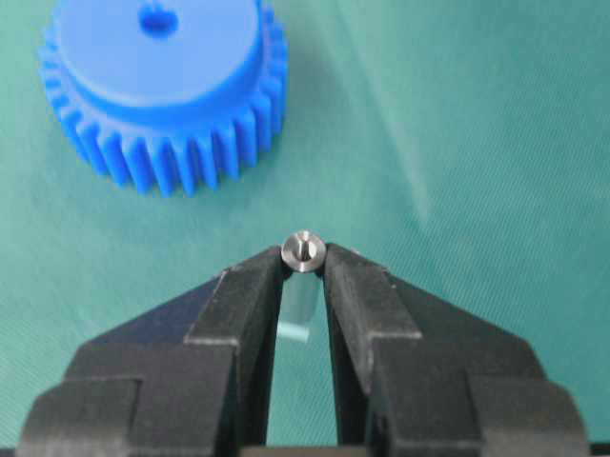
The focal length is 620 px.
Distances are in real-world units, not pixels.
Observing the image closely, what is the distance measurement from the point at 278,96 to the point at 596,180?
108 millimetres

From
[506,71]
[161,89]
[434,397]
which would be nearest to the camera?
[434,397]

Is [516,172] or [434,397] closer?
[434,397]

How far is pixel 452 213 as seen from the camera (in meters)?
0.20

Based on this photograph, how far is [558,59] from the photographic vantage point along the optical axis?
226mm

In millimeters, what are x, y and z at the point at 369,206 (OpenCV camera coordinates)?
(22, -10, 199)

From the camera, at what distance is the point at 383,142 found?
0.687 ft

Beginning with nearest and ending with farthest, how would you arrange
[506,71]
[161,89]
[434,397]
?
[434,397] < [161,89] < [506,71]

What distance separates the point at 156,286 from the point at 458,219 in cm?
9.6

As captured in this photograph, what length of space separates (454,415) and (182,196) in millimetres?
143

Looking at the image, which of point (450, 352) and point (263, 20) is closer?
point (450, 352)

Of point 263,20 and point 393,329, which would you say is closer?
point 393,329

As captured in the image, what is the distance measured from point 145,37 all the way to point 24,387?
0.10 m

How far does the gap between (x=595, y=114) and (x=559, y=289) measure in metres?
0.07

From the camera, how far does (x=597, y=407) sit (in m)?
0.17

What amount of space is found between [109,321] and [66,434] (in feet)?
0.38

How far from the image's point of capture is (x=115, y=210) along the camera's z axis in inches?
7.75

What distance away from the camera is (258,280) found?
0.390 feet

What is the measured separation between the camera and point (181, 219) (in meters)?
0.20

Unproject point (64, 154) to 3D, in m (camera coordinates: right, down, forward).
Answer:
(-0.079, -0.028, 0.206)

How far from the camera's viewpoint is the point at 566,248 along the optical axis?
0.19m

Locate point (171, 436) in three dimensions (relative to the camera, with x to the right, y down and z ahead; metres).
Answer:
(-0.014, 0.022, 0.068)

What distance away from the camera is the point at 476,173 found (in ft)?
0.67
